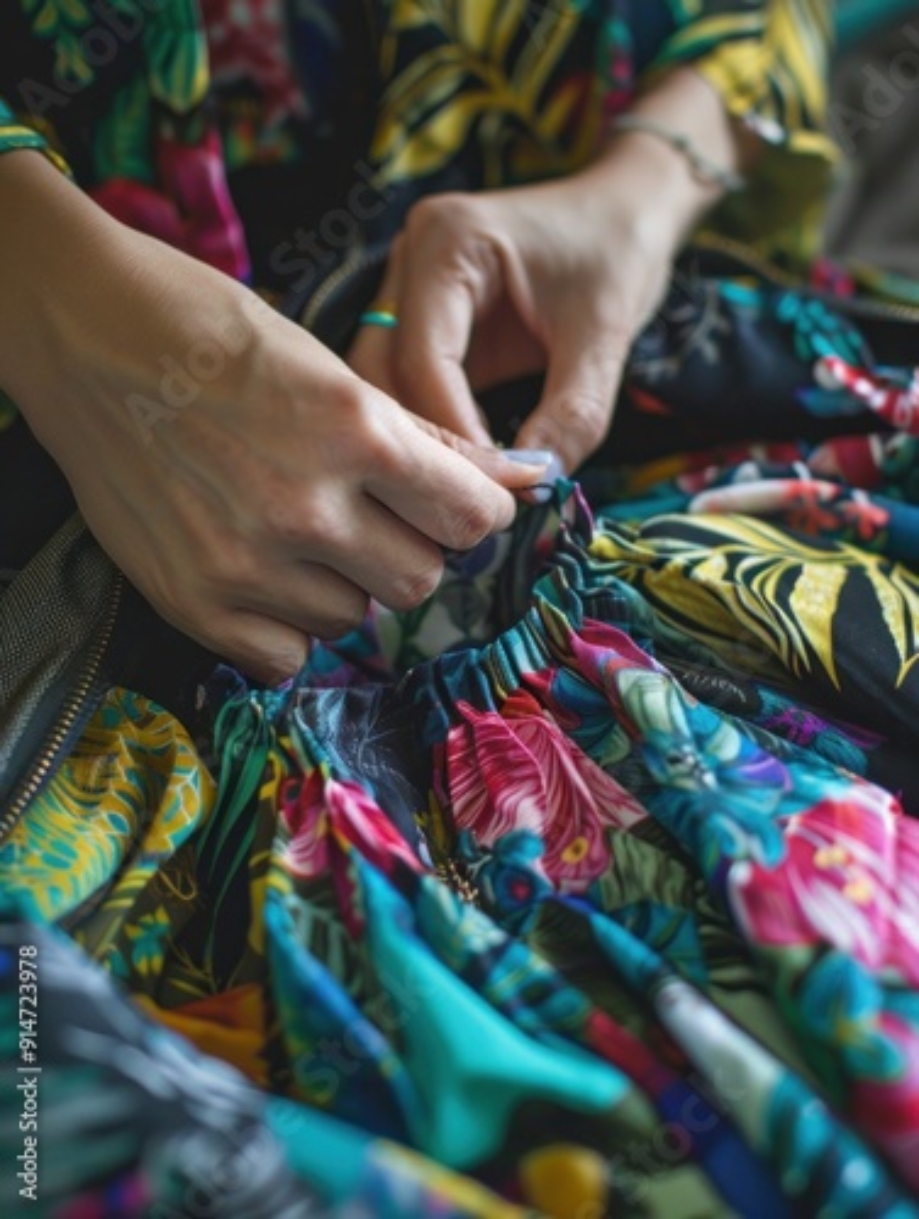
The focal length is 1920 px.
How far back from the lens is the point at [849, 391]? Give it in centimeters. 73
Any idea how far the beaded bracelet located at [686, 149] is from the point at [849, 391]? Give it in centimeters. 14
So how far away from us is the point at [725, 271] in this picture? Give it in centimeters. 81
Let me know the depth of the point at [227, 96]. Give it in centimeters. 75
